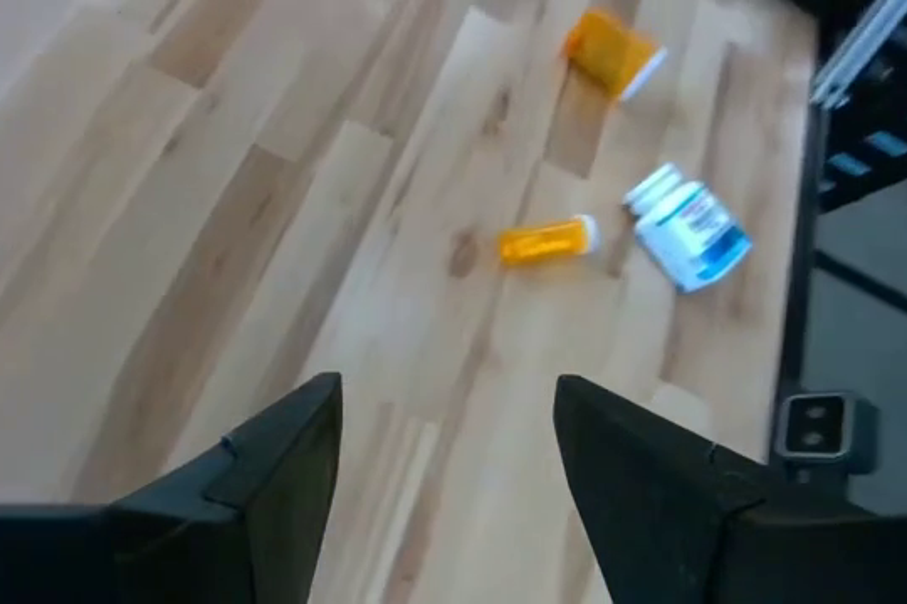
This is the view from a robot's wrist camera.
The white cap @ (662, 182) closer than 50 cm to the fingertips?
yes
